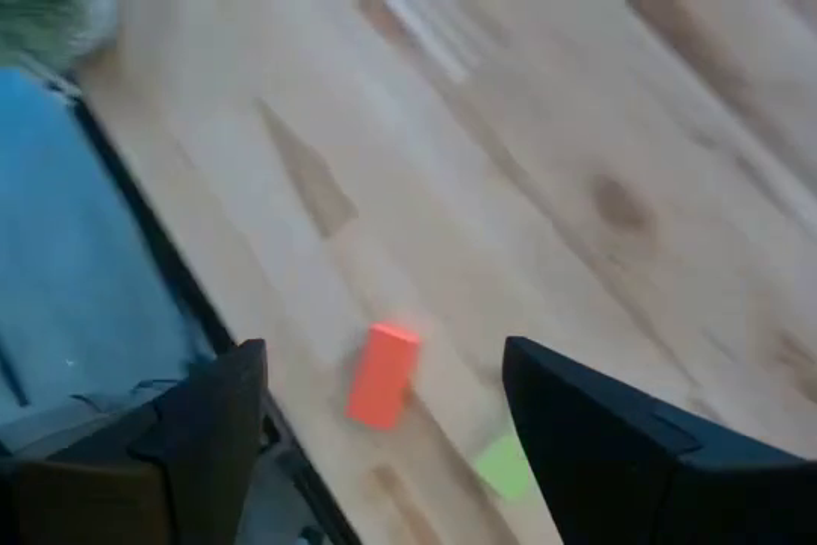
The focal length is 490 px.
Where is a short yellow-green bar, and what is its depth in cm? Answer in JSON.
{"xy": [504, 464], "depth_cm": 27.5}
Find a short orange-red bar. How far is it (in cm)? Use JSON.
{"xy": [382, 373], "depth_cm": 30.9}
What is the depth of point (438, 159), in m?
0.299
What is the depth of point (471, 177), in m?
0.291
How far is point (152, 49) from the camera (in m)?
0.387
